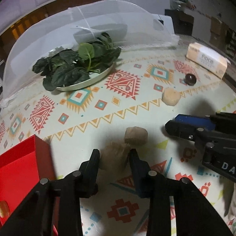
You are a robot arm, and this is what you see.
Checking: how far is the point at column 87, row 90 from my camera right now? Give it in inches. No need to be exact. About 8 inches
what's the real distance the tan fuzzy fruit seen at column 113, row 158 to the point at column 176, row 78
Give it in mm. About 219 millimetres
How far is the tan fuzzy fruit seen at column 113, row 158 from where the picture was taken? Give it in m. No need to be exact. About 0.10 metres
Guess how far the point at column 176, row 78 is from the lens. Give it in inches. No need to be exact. About 9 inches
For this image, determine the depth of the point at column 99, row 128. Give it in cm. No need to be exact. About 16 centimetres
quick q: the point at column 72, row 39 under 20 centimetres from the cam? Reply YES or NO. NO
